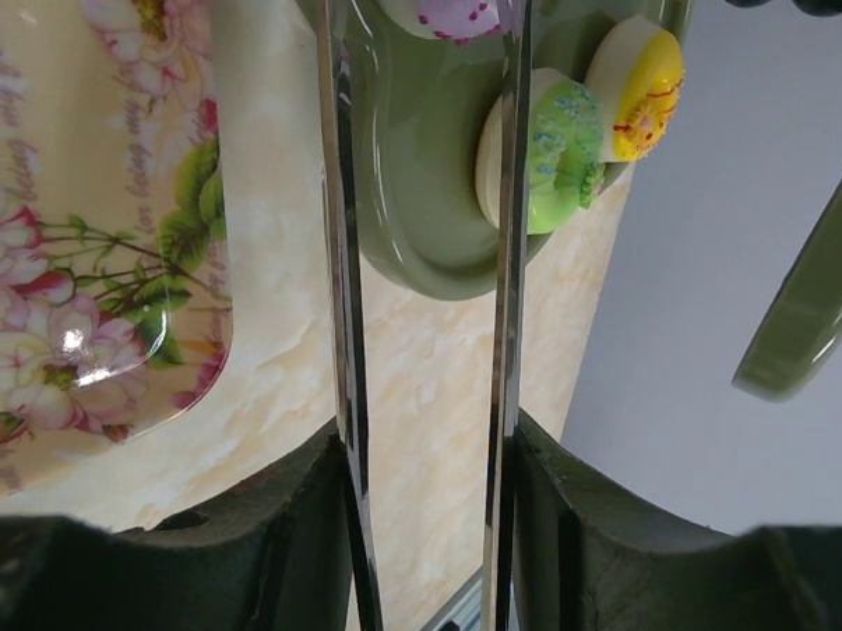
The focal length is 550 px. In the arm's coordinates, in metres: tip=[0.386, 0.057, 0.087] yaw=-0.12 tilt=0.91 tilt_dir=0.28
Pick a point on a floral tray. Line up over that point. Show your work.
Floral tray: pixel (116, 310)
Where the gripper would land: (277, 327)
Gap right in the picture: about -0.048 m
Gap up in the picture: about 0.028 m
Picture right, in the arm's axes = (cos(yaw), sin(yaw)) = (cos(-0.12), sin(-0.12)) = (0.993, -0.120)
Picture up, in the arm's axes = (-sin(yaw), cos(yaw)) = (0.120, 0.993)
Move = gap right * picture right + gap up * picture up = -0.048 * (0.993, -0.120) + 0.028 * (0.120, 0.993) = (-0.044, 0.034) m
Target = tip + move = (0.386, 0.057) + (-0.044, 0.034) = (0.342, 0.091) m
Length of the move = sqrt((-0.044)^2 + 0.034^2) = 0.056 m
Lined up to begin with (within 0.02 m)? 0.056 >= 0.02, so no
